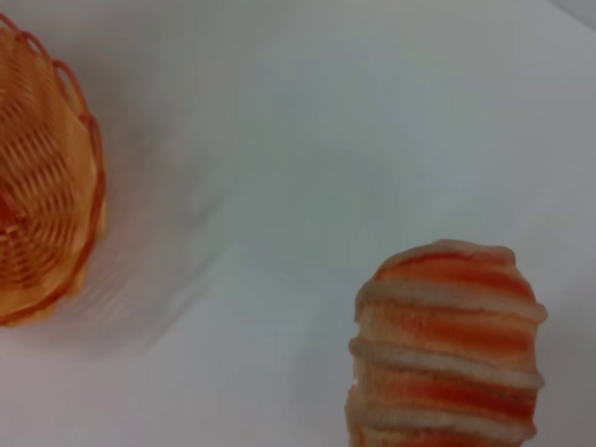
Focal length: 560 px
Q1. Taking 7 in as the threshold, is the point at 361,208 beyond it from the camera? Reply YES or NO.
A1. YES

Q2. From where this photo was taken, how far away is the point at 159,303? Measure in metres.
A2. about 0.284 m

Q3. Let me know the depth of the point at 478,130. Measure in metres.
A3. about 0.314 m

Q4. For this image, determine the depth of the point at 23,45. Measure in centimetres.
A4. about 29.5 cm

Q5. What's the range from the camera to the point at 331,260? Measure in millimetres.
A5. about 291 mm

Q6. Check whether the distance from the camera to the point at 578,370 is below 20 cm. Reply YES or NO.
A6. NO

